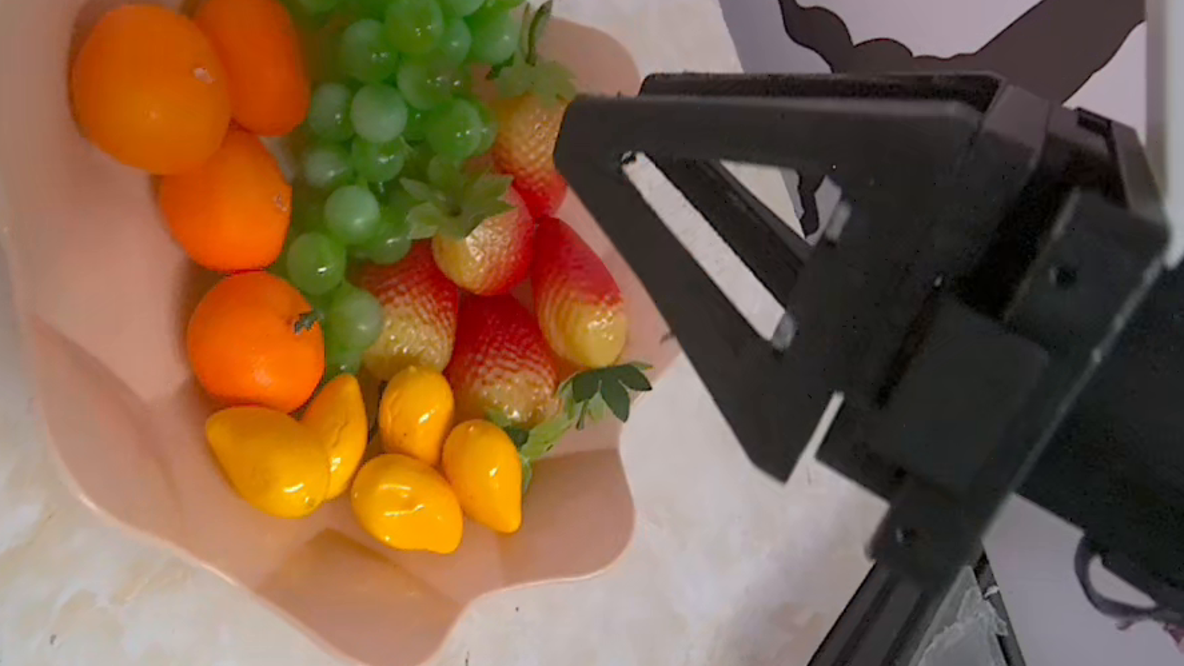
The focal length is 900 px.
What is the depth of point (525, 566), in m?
0.303
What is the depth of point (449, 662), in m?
0.338
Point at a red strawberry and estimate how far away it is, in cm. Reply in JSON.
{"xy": [501, 375], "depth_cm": 31.5}
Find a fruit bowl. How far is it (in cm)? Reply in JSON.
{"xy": [110, 286], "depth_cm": 24.9}
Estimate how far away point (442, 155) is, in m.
0.302
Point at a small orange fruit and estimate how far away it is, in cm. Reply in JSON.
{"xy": [146, 70], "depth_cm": 23.3}
